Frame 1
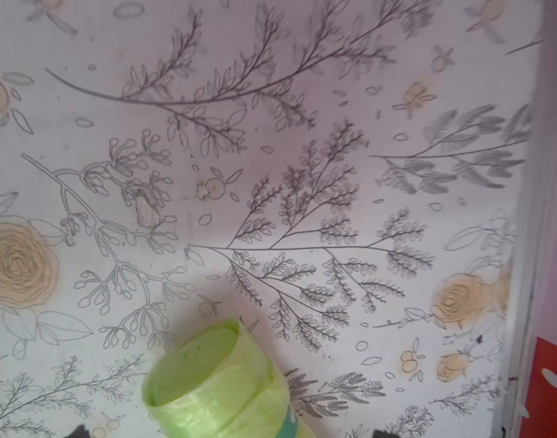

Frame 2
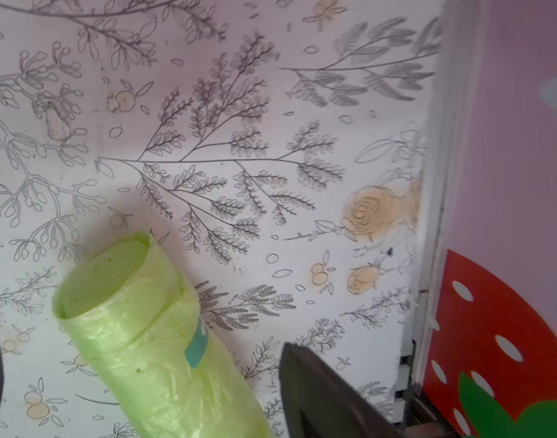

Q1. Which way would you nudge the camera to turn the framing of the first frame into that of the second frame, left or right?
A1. right

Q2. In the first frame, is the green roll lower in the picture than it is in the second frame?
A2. yes

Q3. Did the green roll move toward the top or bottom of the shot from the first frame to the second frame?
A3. top

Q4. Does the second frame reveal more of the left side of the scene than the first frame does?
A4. no

